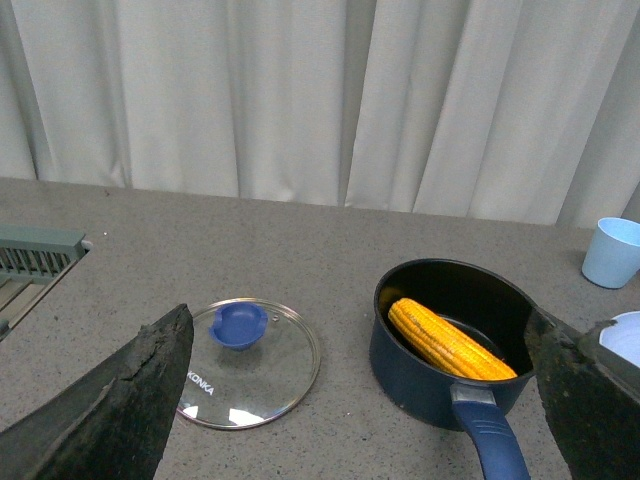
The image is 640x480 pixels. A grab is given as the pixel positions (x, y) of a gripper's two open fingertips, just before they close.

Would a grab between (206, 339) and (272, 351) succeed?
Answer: Yes

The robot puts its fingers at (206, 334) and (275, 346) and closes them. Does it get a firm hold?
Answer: Yes

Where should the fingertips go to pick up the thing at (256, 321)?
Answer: [[201, 348], [277, 340]]

